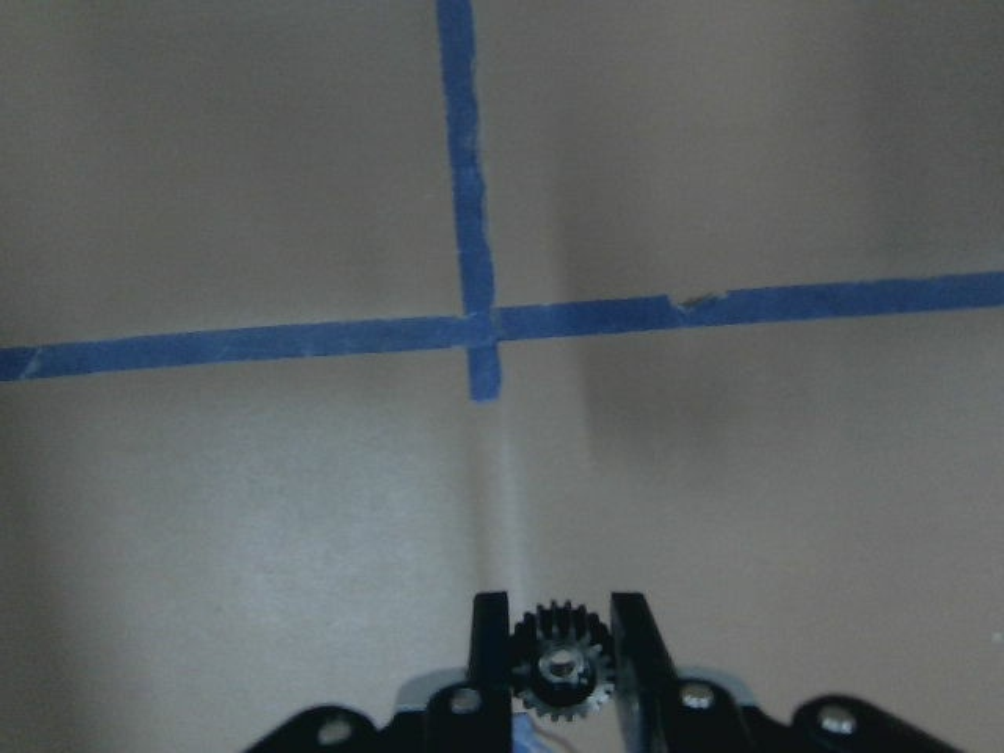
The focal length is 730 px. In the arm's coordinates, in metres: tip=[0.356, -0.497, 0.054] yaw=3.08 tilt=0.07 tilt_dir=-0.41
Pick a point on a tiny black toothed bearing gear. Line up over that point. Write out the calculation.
Tiny black toothed bearing gear: at (562, 647)
Going straight down, the gripper lands at: (558, 547)
Offset right in the image ≈ 0.001 m
Offset up in the image ≈ 0.007 m (measured in the arm's xy plane; from this camera angle, the point appears below the landing spot)
Image right, in the arm's axes = (cos(yaw), sin(yaw)) = (cos(3.08), sin(3.08)) = (-0.998, 0.062)
Image up, in the arm's axes = (-sin(yaw), cos(yaw)) = (-0.062, -0.998)
Move = offset right · image right + offset up · image up = 0.001 · (-0.998, 0.062) + 0.007 · (-0.062, -0.998) = (-0.001, -0.007) m
Goal = tip + move = (0.356, -0.497) + (-0.001, -0.007) = (0.355, -0.504) m
Distance to move = √((-0.001)² + (-0.007)²) = 0.007 m
Lined up already (within 0.02 m)? 0.007 < 0.02, so yes
